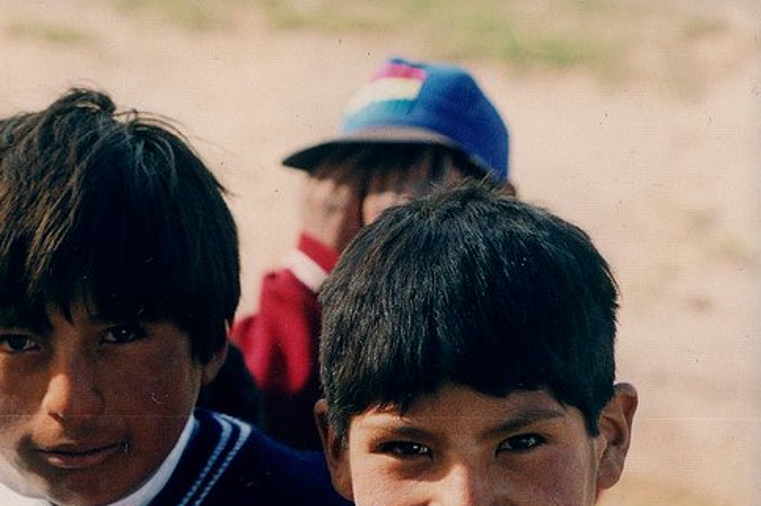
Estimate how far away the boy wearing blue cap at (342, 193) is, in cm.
364.9
